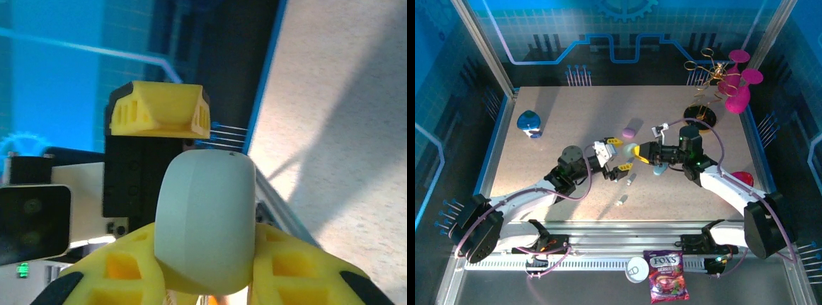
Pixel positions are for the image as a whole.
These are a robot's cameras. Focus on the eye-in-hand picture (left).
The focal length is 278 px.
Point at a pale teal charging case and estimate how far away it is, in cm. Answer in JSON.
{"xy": [205, 220], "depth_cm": 6.8}
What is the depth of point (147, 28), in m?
0.663
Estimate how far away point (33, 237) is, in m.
0.149
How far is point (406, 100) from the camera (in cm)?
29.1
